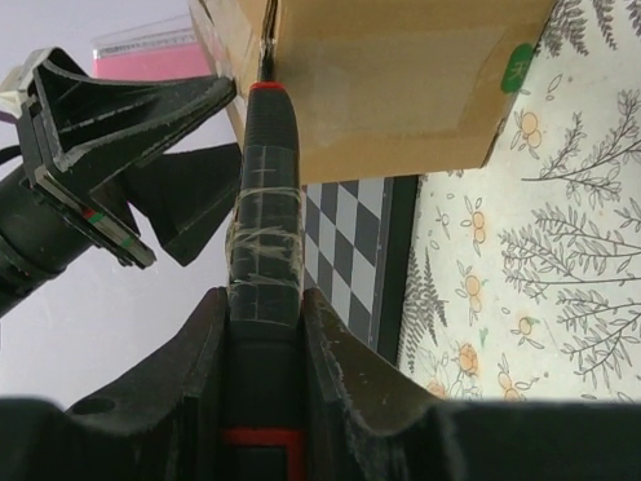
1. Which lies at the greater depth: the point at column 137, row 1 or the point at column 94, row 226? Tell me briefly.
Looks like the point at column 137, row 1.
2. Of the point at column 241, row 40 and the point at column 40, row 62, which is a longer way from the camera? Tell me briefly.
The point at column 40, row 62 is more distant.
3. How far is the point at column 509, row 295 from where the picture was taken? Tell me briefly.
Somewhere near 282 millimetres.
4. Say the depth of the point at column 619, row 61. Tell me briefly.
The camera is 208 millimetres from the point at column 619, row 61.
